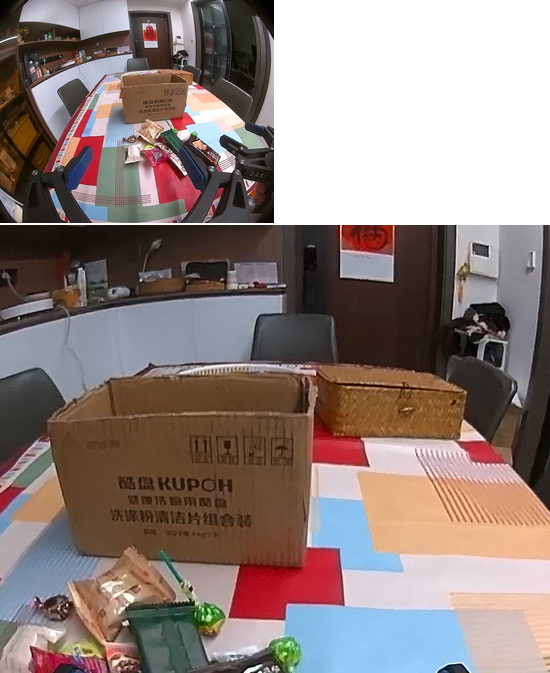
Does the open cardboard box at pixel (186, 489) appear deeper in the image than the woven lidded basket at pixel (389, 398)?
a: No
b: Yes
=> a
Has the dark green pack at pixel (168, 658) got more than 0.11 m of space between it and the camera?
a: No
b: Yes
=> b
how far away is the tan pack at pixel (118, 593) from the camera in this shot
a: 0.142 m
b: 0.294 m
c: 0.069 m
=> b
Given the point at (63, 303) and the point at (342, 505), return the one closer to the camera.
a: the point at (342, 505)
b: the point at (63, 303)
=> a
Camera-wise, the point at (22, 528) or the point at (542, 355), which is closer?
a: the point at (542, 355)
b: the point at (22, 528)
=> b
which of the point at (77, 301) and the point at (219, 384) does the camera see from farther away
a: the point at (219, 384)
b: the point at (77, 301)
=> b
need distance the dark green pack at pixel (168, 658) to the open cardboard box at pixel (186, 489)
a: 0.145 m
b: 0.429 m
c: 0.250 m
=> a
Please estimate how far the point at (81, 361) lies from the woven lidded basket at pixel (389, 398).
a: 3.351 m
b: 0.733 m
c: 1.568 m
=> c
